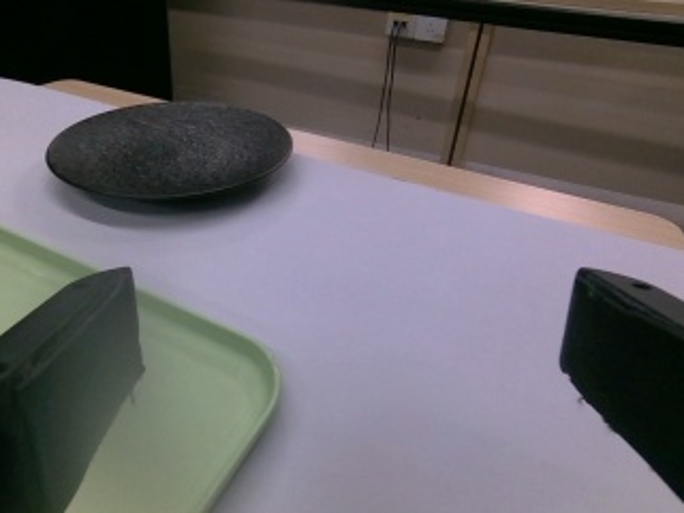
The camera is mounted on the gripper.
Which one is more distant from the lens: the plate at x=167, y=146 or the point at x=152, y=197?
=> the plate at x=167, y=146
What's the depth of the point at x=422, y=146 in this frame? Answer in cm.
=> 144cm
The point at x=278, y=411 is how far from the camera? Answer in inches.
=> 8in
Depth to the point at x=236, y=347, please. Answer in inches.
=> 9in
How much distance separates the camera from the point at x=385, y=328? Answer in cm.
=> 27cm
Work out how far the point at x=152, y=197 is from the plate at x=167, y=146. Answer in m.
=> 0.11m
